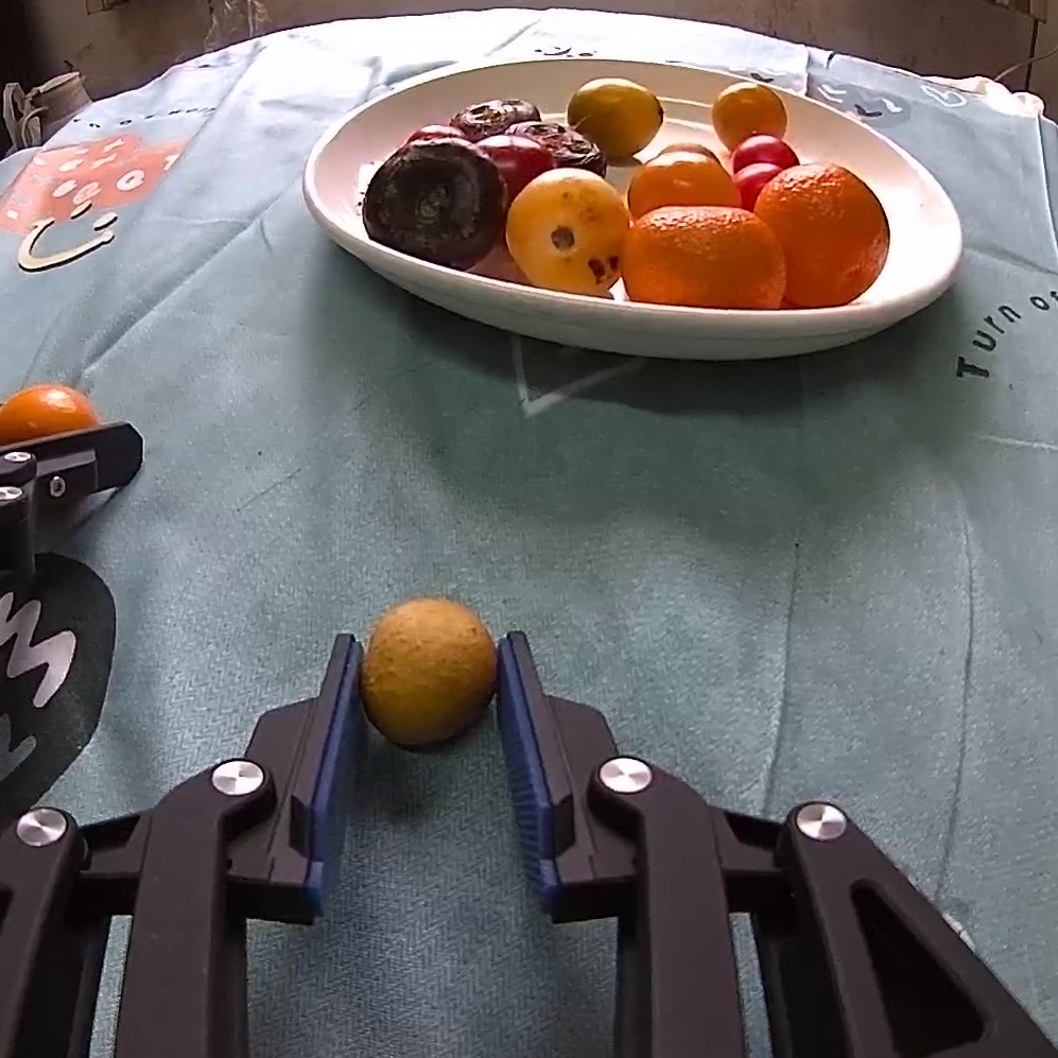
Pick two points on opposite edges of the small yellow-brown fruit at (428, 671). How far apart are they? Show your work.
Physical span ≈ 2.8 cm
Endpoints: (428, 597), (428, 748)
Span in the image = 748 − 597 = 151 px
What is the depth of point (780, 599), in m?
0.12
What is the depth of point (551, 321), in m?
0.15
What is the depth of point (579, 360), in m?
0.18
